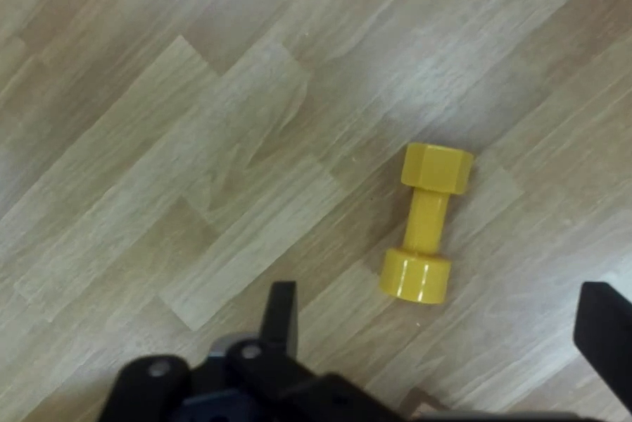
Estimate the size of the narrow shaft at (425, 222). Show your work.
True size: about 2.8 cm
Edge pixels: (419, 253), (432, 191)
Size in pixels = sqrt((432 - 419)^2 + (253 - 191)^2) = 63 px
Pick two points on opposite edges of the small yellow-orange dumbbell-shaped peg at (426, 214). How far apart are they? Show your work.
True size: about 6.7 cm
Edge pixels: (409, 300), (441, 146)
Size in pixels = sqrt((441 - 409)^2 + (300 - 146)^2) = 157 px
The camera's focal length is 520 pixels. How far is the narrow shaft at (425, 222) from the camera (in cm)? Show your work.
Depth = focal length * true size / size in pixels = 520 * 2.8 / 63 = 23.1 cm
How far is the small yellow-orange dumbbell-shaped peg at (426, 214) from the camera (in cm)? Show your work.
Depth = focal length * true size / size in pixels = 520 * 6.7 / 157 = 22.2 cm
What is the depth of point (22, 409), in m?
0.280
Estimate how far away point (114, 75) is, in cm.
24.6
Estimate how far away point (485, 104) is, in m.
0.238
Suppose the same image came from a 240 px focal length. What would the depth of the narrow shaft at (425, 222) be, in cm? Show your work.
Depth = focal length * true size / size in pixels = 240 * 2.8 / 63 = 10.7 cm
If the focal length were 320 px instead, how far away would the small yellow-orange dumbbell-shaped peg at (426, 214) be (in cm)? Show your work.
Depth = focal length * true size / size in pixels = 320 * 6.7 / 157 = 13.7 cm
